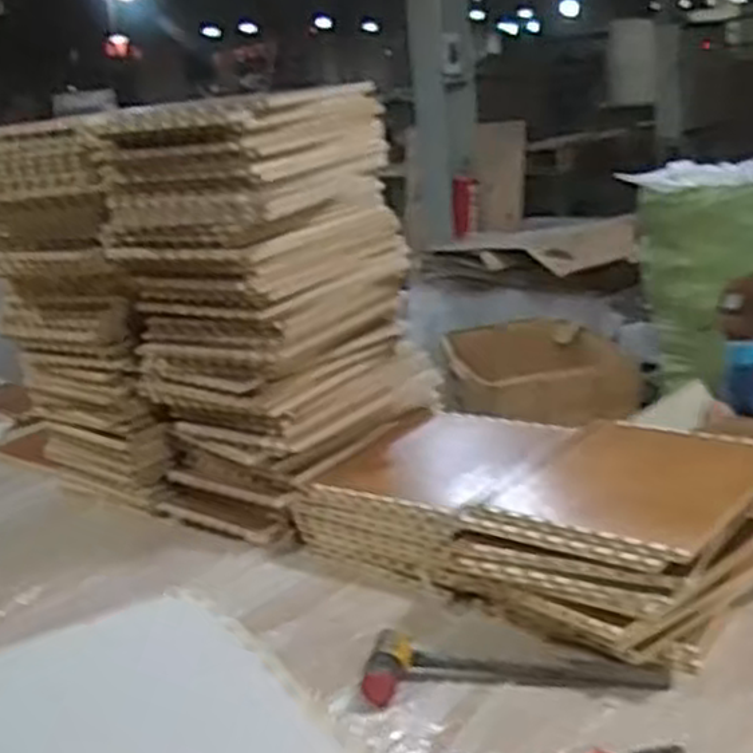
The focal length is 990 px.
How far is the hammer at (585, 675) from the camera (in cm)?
112.9
